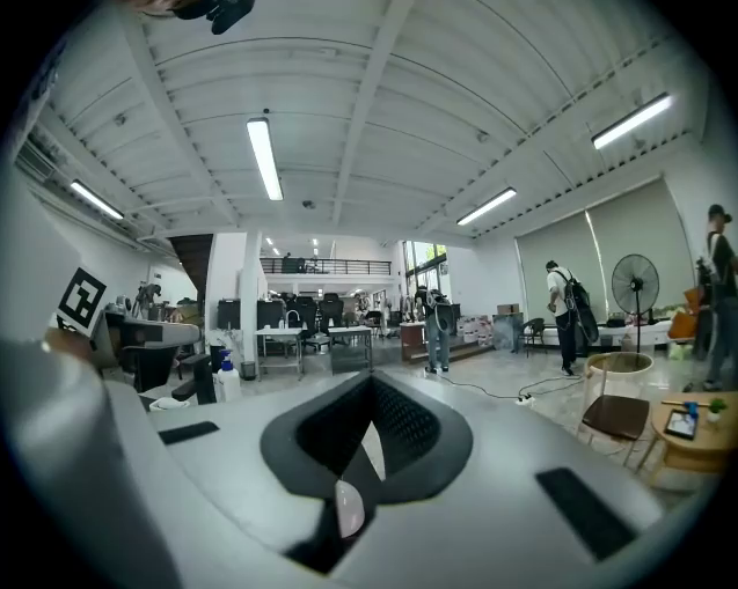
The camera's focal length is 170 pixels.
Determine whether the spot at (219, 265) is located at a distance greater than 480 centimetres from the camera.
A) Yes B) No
B)
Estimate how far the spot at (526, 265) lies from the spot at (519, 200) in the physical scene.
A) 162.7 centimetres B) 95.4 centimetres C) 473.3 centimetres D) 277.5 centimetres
A)
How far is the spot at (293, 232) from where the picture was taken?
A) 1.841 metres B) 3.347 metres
B)
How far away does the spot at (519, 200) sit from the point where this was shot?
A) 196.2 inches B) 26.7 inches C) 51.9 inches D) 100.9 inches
D)
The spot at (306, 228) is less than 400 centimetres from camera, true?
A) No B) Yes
B)
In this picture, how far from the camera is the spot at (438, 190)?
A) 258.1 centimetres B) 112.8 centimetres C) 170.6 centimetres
A)
